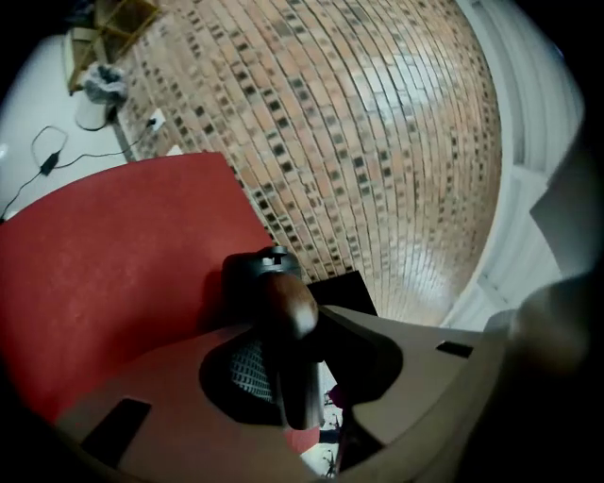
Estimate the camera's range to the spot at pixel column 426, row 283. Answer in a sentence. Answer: The spot at pixel column 426, row 283 lies at roughly 101.0 centimetres from the camera.
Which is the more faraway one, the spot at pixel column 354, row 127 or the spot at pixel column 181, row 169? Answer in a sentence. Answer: Of the spot at pixel column 354, row 127 and the spot at pixel column 181, row 169, the one farther from the camera is the spot at pixel column 354, row 127.
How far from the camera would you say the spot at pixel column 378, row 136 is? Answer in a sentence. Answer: Looking through the camera, the spot at pixel column 378, row 136 is about 49.2 centimetres away.
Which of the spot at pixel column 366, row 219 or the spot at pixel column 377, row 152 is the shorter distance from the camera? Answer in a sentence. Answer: Comparing the spot at pixel column 366, row 219 and the spot at pixel column 377, row 152, the smaller distance from the camera belongs to the spot at pixel column 377, row 152.
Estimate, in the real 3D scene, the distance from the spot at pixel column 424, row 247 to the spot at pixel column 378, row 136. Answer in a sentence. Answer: The Euclidean distance from the spot at pixel column 424, row 247 to the spot at pixel column 378, row 136 measures 79.8 centimetres.
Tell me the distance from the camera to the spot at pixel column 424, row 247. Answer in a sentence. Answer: The spot at pixel column 424, row 247 appears at a camera distance of 79.5 centimetres.
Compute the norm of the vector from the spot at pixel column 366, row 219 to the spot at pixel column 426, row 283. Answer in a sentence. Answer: Between the spot at pixel column 366, row 219 and the spot at pixel column 426, row 283, the distance is 102.3 centimetres.
